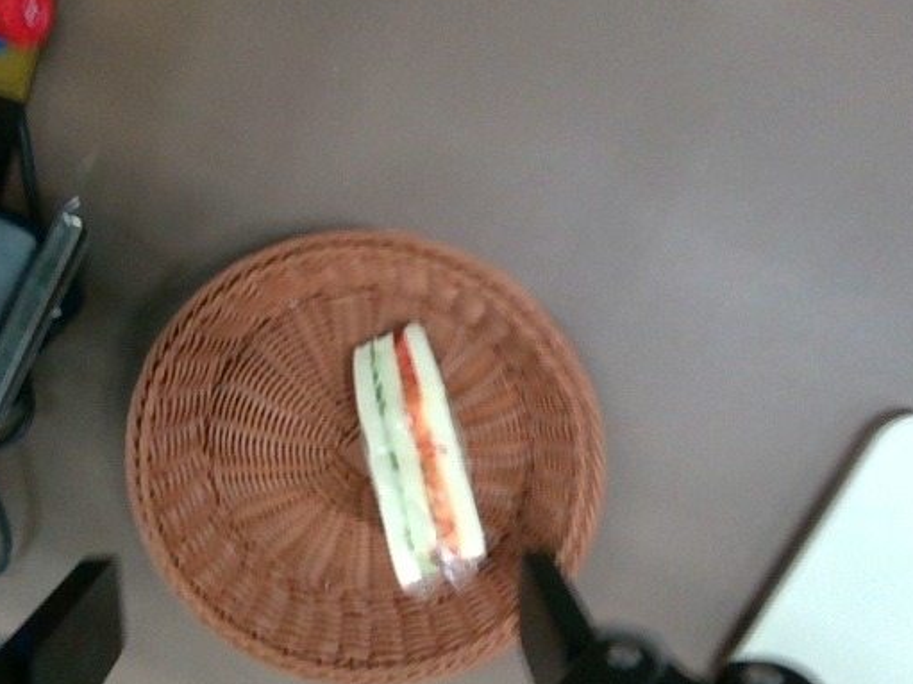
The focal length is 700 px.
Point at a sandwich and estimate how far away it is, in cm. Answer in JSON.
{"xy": [417, 452], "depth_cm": 38.1}
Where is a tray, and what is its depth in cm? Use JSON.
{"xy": [890, 597], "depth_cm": 47.7}
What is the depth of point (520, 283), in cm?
45.5
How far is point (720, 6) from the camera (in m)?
0.423
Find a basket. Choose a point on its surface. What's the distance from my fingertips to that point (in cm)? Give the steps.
Where the fingertips would meet: pixel (360, 558), depth ≈ 16.3 cm
Basket: pixel (193, 486), depth ≈ 46.5 cm
Ahead = object depth − fingertip depth = 46.5 − 16.3 = 30.2 cm
Right of the fingertips ≈ -13.5 cm
Down from the fingertips ≈ 4.9 cm
Straight-line distance = √(ahead² + right² + down²) = √(30.2² + (-13.5)² + 4.9²) = 33.4 cm
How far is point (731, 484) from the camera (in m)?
0.472
